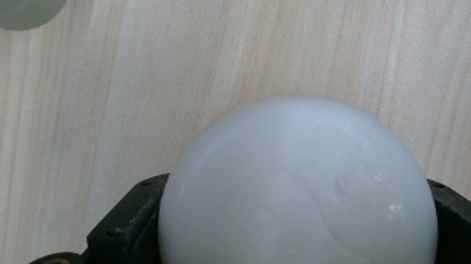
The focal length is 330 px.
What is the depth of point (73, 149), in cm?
12.7
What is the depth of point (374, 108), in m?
0.127
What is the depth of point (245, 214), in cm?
6.8
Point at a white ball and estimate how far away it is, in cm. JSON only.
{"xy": [300, 220], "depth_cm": 6.7}
